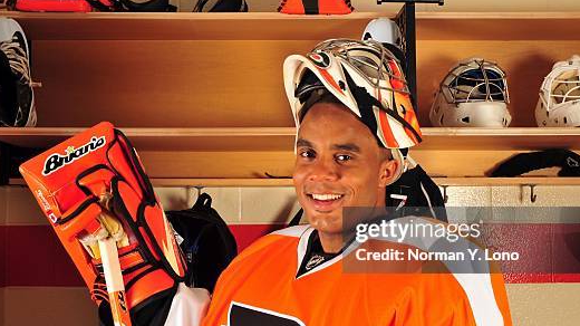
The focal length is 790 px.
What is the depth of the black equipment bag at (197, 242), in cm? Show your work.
Edge pixels: (185, 209), (211, 292)
True size ≈ 24.1 cm
Size in the image = √((211 - 185)² + (292 - 209)²) = 87 px
Depth = focal length · true size / size in the image = 790 · 24.1 / 87 = 218.8 cm
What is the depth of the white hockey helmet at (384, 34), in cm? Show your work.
Edge pixels: (361, 35), (402, 44)
True size ≈ 10.9 cm
Size in the image = √((402 - 361)² + (44 - 35)²) = 42 px
Depth = focal length · true size / size in the image = 790 · 10.9 / 42 = 205.0 cm
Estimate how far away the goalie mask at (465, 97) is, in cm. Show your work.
Edge pixels: (429, 115), (511, 115)
True size ≈ 22.5 cm
Size in the image = 511 - 429 = 82 px
Depth = focal length · true size / size in the image = 790 · 22.5 / 82 = 216.8 cm
